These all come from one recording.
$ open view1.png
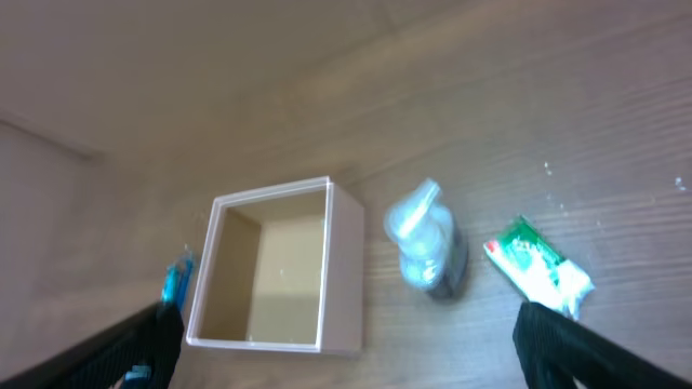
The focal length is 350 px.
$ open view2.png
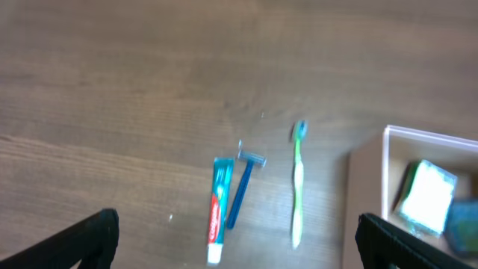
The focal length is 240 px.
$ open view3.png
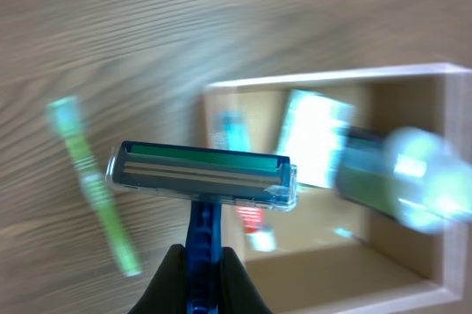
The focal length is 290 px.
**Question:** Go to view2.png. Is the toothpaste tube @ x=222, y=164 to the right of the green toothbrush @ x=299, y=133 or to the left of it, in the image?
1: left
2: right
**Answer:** 1

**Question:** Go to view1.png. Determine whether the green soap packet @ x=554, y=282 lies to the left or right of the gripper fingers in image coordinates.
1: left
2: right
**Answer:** 2

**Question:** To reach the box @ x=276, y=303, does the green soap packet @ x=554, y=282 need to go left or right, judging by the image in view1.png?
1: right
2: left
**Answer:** 2

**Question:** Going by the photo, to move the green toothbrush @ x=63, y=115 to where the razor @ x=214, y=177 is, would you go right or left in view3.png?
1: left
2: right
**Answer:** 2

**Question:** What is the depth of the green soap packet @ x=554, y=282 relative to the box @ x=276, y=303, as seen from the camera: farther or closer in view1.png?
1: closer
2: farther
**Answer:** 1

